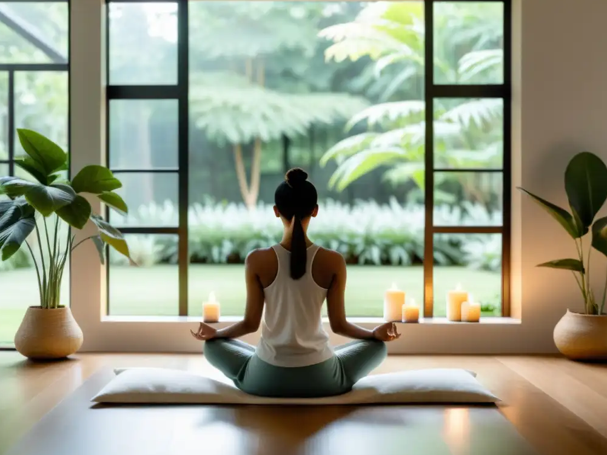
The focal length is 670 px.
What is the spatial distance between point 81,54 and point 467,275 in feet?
9.57

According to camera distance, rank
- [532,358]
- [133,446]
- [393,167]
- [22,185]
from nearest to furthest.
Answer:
[133,446] → [22,185] → [532,358] → [393,167]

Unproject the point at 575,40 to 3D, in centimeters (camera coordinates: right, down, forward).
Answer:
(155, -106, 379)

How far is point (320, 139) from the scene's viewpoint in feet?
28.5

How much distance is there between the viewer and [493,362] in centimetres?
355

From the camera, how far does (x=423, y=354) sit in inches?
149

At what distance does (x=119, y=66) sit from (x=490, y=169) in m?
2.31

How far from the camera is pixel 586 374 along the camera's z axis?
3.25 meters

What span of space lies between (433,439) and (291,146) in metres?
6.69

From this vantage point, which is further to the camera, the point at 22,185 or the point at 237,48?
the point at 237,48

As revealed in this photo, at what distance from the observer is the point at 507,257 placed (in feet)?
13.1

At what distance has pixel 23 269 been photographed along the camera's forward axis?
171 inches

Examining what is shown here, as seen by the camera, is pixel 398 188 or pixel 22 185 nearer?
pixel 22 185

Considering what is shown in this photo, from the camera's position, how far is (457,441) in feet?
7.14

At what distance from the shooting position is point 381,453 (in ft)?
6.68

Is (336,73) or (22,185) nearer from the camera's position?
(22,185)

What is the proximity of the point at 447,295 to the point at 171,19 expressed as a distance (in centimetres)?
234

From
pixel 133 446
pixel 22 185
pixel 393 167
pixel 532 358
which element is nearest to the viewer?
pixel 133 446

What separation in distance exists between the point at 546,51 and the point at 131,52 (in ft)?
7.93

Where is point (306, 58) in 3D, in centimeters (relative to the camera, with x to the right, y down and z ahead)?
(4, -226, 891)

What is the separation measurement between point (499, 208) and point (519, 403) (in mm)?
1590

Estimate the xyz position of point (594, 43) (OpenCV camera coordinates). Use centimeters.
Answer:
(165, -105, 379)

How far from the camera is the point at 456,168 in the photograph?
3.96 meters
